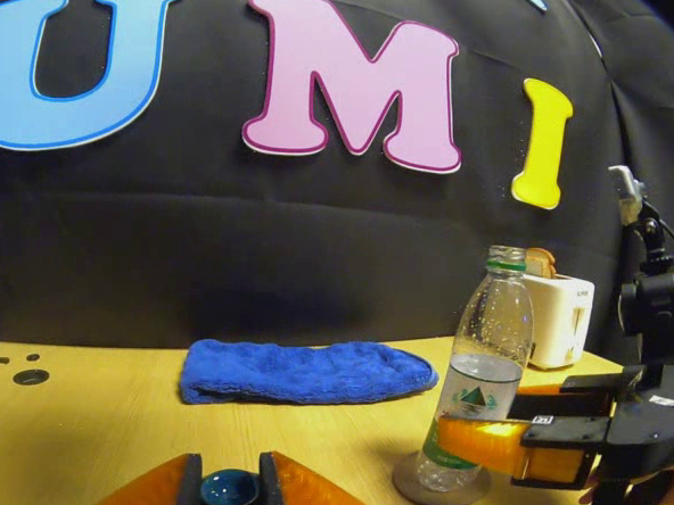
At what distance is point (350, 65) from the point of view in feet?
1.401

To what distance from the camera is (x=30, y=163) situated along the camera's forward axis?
0.995ft

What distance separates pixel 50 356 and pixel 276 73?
534mm

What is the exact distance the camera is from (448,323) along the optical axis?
0.593 metres

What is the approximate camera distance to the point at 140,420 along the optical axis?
0.277 metres

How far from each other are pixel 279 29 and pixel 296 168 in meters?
0.221

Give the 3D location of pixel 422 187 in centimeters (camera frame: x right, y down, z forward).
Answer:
(12.7, -10.5, 50.3)

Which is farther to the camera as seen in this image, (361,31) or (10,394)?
(361,31)

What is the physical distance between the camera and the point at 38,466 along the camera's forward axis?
0.529ft

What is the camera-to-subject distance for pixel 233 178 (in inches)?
16.33

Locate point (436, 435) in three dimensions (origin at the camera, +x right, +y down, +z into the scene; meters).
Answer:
(0.082, 0.142, 0.225)

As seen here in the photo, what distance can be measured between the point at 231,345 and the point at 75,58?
0.475m

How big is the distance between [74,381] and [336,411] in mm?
314

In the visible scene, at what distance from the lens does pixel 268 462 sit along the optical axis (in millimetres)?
118

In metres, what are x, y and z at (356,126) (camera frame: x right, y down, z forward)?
(0.035, -0.184, 0.448)

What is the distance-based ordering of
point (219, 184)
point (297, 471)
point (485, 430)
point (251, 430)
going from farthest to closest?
point (219, 184) → point (251, 430) → point (485, 430) → point (297, 471)

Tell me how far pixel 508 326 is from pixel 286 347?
35.0 centimetres

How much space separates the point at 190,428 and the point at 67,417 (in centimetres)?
13.0

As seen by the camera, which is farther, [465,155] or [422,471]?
[465,155]

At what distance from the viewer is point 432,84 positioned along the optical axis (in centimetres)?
47.0

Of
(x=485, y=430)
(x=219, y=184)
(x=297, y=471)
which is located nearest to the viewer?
(x=297, y=471)

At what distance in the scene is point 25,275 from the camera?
1.121 ft
